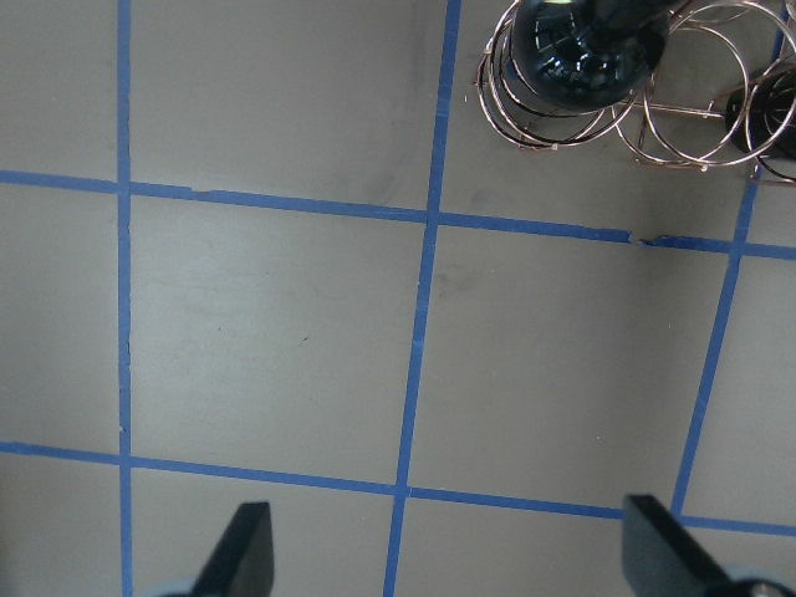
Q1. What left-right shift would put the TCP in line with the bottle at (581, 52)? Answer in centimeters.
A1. Best guess: 6.8cm right.

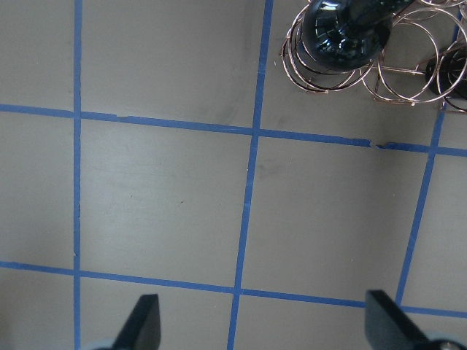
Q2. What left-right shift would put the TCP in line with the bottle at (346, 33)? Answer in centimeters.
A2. Best guess: 7.2cm right.

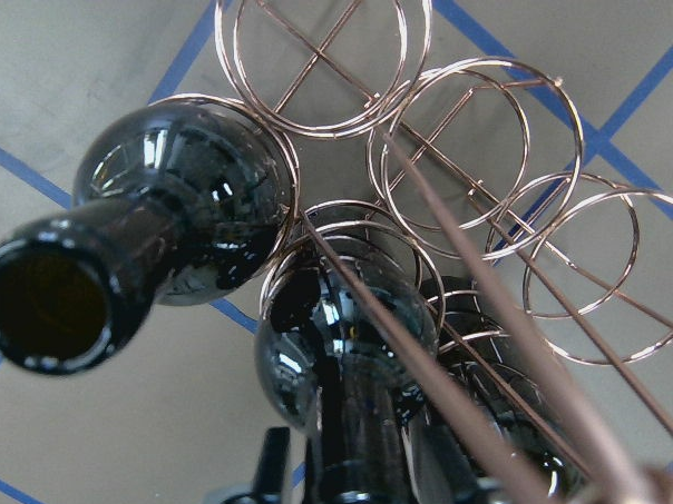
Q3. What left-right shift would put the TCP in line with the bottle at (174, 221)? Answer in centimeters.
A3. Best guess: 5.4cm left.

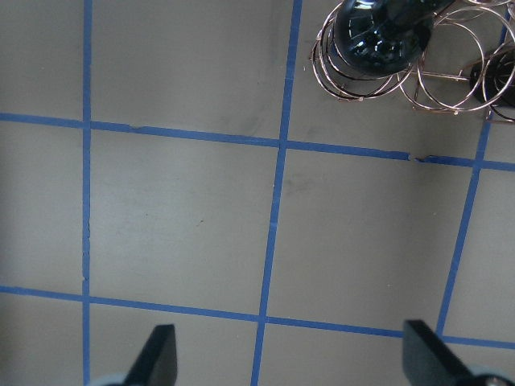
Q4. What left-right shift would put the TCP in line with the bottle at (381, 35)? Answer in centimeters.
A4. Best guess: 7.3cm right.

